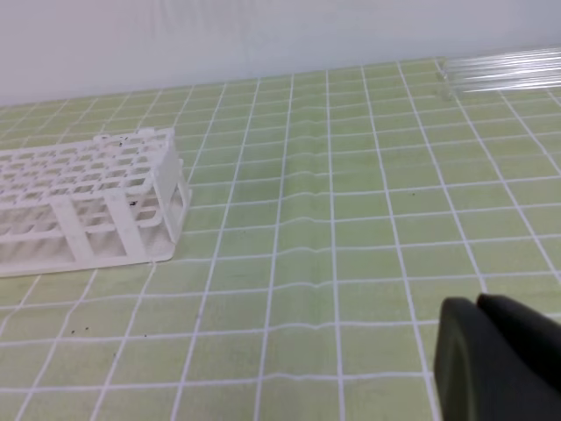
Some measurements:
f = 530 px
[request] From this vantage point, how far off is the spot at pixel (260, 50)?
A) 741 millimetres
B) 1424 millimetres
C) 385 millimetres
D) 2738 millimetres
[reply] A)
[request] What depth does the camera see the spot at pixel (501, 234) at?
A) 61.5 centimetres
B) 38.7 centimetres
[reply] B)
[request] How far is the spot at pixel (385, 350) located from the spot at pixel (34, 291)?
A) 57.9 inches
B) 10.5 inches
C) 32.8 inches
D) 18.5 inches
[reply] B)
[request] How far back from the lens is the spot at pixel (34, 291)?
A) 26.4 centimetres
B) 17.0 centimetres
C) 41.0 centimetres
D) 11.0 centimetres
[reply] C)
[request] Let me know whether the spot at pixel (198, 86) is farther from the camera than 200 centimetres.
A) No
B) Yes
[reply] A)
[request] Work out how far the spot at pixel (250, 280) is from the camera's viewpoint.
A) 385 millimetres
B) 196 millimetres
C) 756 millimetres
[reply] A)
